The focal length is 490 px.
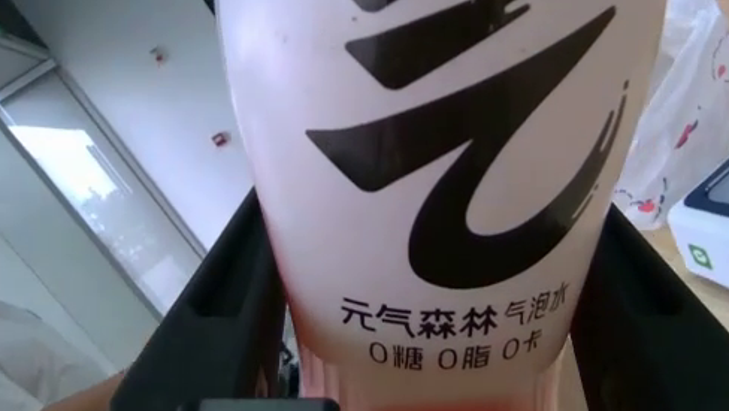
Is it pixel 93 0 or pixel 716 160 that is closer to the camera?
pixel 716 160

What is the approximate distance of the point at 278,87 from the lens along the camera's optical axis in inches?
2.49

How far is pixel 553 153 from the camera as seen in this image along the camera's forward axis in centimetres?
6.5

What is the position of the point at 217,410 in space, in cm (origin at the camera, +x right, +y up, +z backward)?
(-1.9, -2.6, -6.4)

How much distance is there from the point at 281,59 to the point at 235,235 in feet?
0.151

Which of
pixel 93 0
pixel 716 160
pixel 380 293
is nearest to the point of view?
pixel 380 293

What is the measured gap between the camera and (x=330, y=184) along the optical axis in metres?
0.068

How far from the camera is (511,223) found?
0.070 m

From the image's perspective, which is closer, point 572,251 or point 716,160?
point 572,251

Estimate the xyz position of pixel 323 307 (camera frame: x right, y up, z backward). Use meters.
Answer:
(-0.007, -0.017, -0.083)

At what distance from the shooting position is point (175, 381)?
0.071m

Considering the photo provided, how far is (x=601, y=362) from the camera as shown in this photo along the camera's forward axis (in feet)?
0.286

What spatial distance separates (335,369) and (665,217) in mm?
471

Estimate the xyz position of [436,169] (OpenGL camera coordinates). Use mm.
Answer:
(10, 5, -64)

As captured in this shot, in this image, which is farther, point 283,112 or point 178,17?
point 178,17

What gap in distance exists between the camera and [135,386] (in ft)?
0.230

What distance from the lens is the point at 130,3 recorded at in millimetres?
3256

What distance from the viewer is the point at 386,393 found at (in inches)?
3.49

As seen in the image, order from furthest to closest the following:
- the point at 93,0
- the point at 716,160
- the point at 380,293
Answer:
the point at 93,0 → the point at 716,160 → the point at 380,293

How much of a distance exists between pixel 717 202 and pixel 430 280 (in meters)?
0.362

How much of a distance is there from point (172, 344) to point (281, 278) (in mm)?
23

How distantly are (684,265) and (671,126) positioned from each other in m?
0.125

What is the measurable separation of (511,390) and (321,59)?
0.068m
